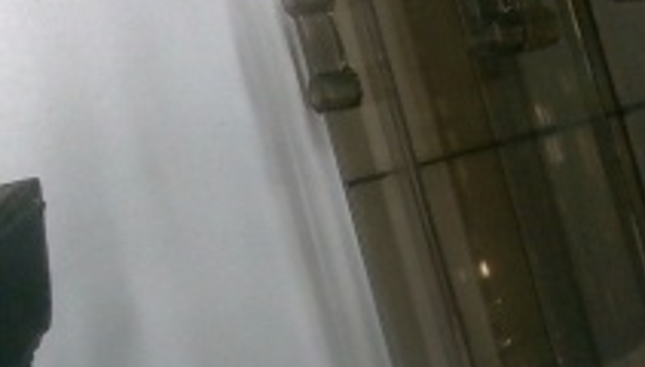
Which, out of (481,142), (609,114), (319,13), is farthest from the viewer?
(481,142)

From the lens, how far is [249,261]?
0.17 metres

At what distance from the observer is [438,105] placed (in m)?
0.20

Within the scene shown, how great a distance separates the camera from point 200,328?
158 millimetres

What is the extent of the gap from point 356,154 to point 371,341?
0.05 m

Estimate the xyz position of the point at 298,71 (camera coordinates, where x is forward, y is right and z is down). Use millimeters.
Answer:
(181, -7, -30)

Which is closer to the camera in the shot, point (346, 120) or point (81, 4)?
point (81, 4)

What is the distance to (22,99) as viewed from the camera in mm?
146

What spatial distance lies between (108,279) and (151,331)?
0.02 metres

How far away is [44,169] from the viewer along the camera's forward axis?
0.15m

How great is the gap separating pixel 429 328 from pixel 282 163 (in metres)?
0.06

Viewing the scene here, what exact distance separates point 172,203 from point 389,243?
62mm

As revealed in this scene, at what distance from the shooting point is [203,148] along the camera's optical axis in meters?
0.17

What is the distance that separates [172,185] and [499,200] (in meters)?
0.10

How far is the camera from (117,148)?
15.5cm

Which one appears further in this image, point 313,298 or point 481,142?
point 481,142

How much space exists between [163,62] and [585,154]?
10.0 centimetres

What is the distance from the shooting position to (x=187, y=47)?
0.549 ft

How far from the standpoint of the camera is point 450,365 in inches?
7.47

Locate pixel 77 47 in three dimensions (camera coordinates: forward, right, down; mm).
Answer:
(154, -58, -32)

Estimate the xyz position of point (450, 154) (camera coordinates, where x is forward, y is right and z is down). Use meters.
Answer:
(0.202, 0.038, -0.009)

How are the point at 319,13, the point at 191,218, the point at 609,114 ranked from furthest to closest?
the point at 319,13 > the point at 191,218 > the point at 609,114
